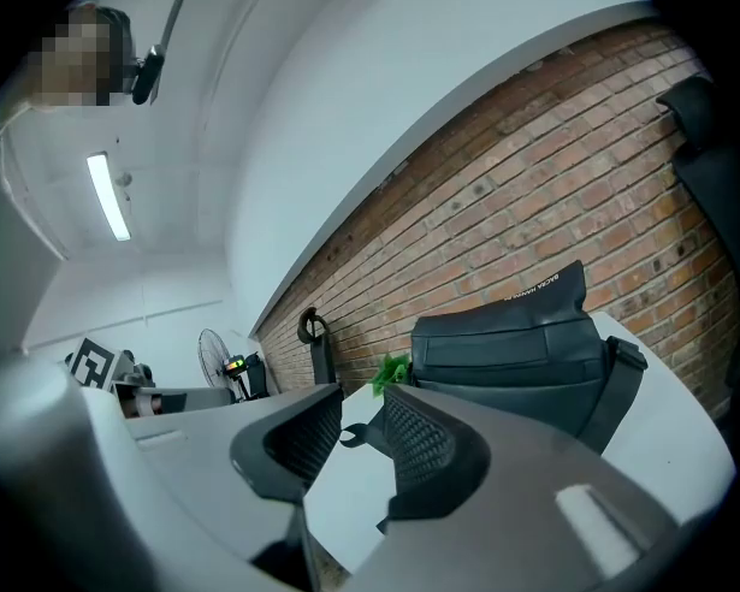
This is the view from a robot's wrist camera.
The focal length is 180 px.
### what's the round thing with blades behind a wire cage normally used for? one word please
cooling

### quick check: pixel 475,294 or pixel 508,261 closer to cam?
pixel 508,261

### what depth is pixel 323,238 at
approx. 829 millimetres

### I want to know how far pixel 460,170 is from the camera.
approx. 459 millimetres

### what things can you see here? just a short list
black bag, fan, brick wall, ceiling light, green leaves, white table

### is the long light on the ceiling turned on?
yes, it's lit

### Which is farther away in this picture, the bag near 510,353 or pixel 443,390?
pixel 443,390

